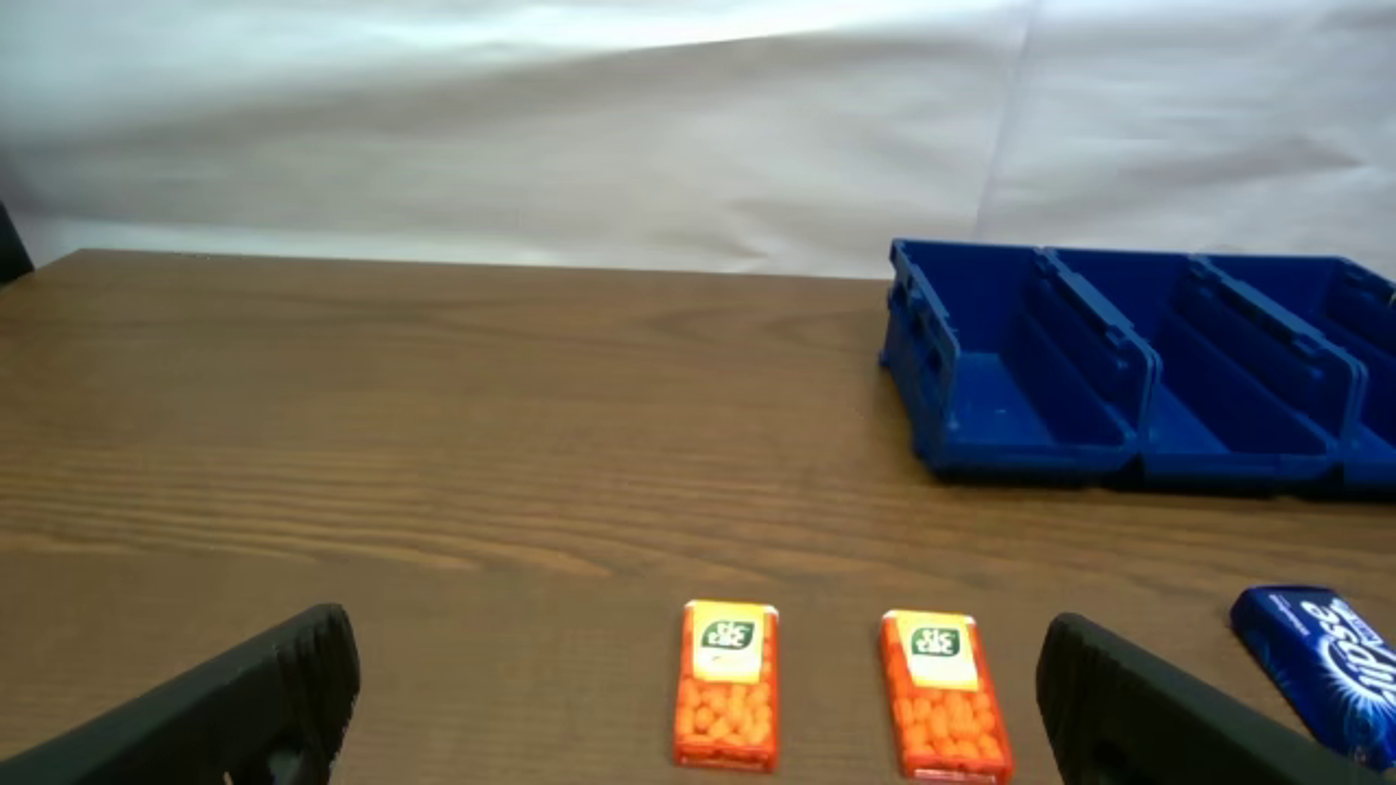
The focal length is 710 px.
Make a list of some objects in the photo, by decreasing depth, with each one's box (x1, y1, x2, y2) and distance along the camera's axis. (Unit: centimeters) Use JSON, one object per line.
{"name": "blue plastic bin", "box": [881, 240, 1158, 480], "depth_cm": 48.2}
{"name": "blue plastic bin", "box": [1206, 255, 1396, 491], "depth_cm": 43.0}
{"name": "blue plastic bin", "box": [1049, 249, 1365, 486], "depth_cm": 39.4}
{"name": "blue gum pack", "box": [1230, 587, 1396, 772], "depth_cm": 25.8}
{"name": "orange tic tac box", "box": [674, 600, 779, 772], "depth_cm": 25.3}
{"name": "orange tic tac box", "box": [881, 611, 1012, 785], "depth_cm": 25.3}

